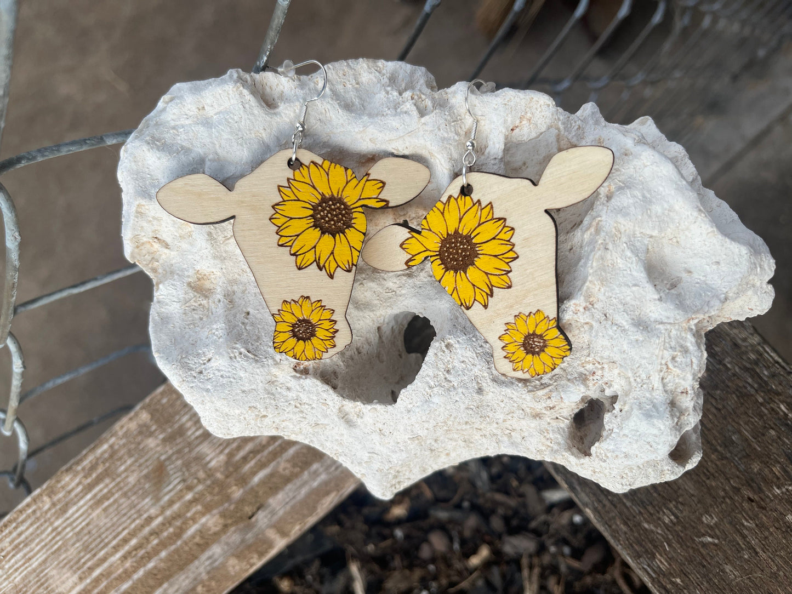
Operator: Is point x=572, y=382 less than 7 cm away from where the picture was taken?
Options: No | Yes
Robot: No
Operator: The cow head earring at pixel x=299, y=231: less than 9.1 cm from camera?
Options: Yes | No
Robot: No
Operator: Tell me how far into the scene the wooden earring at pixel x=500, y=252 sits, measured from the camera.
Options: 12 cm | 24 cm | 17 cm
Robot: 17 cm
